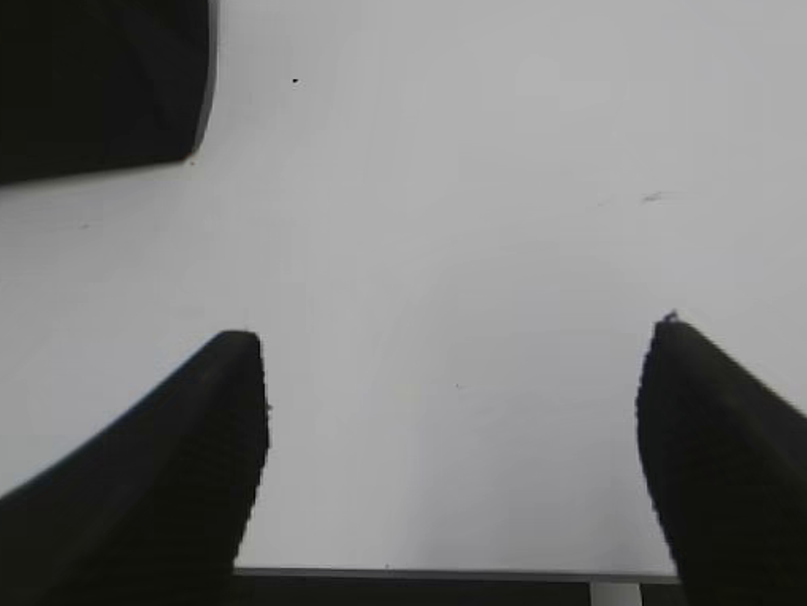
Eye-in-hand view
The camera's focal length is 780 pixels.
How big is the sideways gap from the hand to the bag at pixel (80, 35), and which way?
left by 167 millimeters

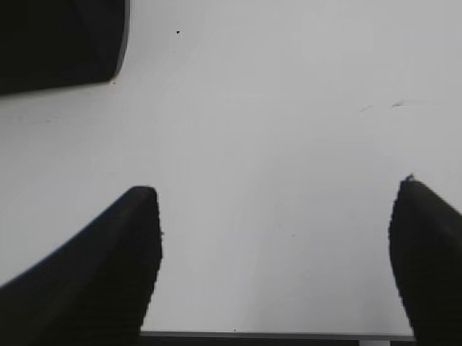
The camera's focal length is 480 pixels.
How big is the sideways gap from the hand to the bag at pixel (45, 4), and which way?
left by 167 millimeters

